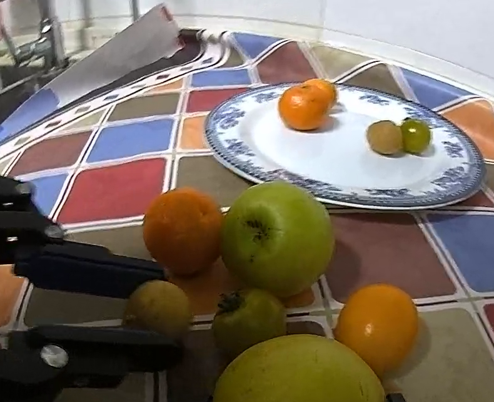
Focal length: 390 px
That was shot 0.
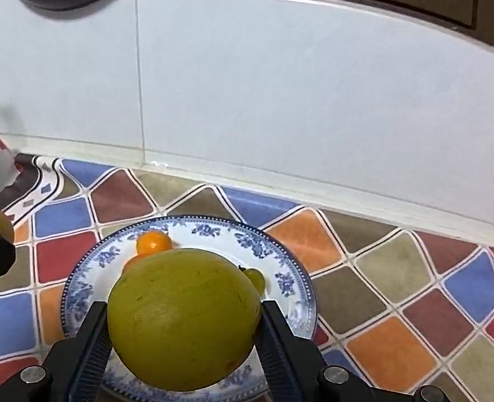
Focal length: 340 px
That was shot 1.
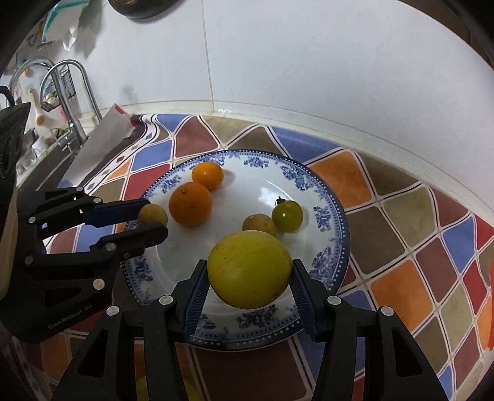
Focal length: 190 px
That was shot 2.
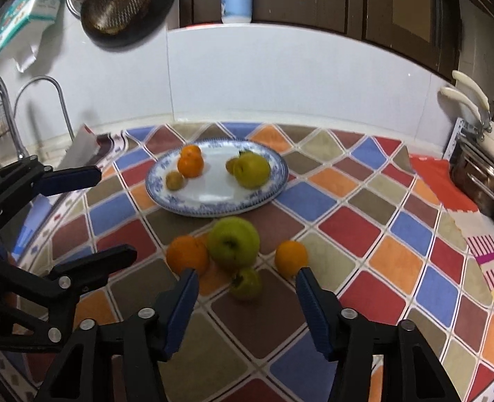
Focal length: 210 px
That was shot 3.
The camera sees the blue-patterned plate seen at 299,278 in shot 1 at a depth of 31.2 cm.
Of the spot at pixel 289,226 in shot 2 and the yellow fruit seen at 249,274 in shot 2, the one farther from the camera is the spot at pixel 289,226 in shot 2.
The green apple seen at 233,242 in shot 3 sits 18.2 cm from the camera.
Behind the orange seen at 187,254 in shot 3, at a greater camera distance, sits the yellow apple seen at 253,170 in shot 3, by 10.1 cm.
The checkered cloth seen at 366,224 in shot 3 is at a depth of 25.5 cm.
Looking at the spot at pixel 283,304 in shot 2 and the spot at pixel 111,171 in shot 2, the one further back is the spot at pixel 111,171 in shot 2.
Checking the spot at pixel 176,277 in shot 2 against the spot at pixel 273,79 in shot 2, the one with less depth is the spot at pixel 176,277 in shot 2.
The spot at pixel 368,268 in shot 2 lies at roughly 14.8 cm from the camera.
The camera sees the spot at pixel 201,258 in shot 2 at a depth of 16.0 cm.
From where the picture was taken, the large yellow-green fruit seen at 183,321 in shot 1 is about 9.4 cm away.
